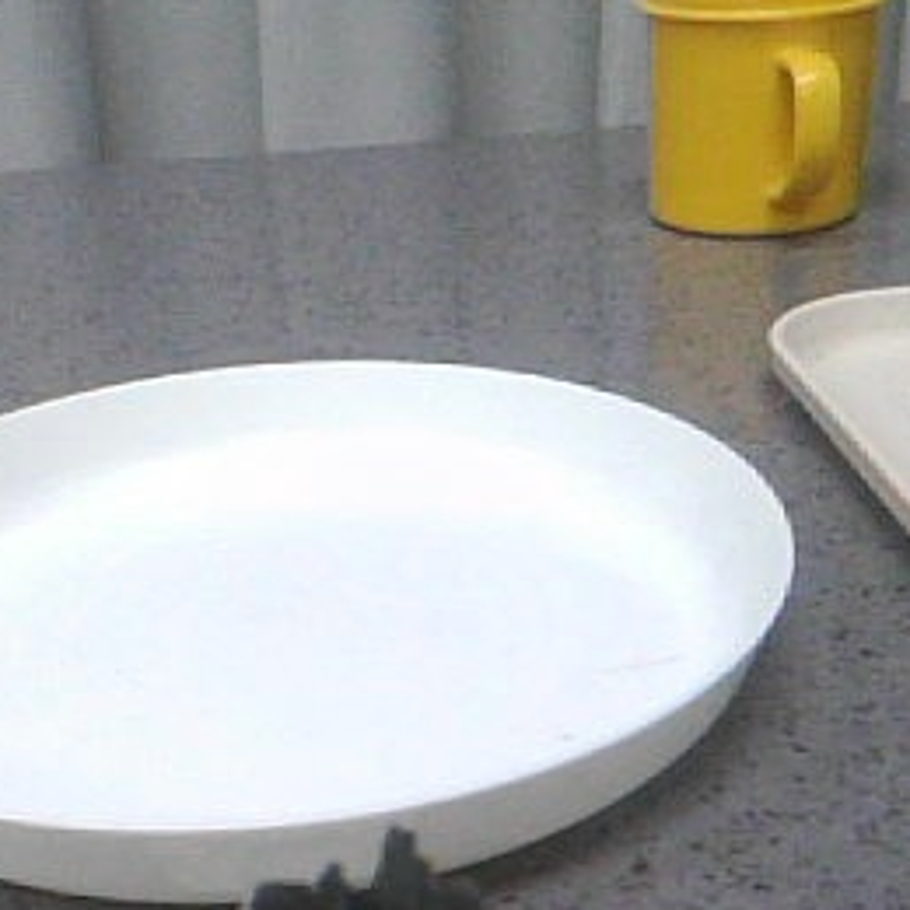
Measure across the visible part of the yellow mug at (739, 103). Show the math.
Actual span ≈ 6.6 cm
Edge pixels: (652, 103), (869, 103)
Span in pixels = 869 - 652 = 217 px
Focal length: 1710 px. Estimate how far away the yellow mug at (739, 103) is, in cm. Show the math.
Distance from the camera = focal length * actual span / span in pixels = 1710 * 6.6 / 217 = 52.0 cm
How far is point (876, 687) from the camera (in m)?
0.290
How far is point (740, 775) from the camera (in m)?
0.269
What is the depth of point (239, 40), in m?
0.694
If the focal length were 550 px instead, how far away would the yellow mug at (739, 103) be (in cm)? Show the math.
Distance from the camera = focal length * actual span / span in pixels = 550 * 6.6 / 217 = 16.7 cm
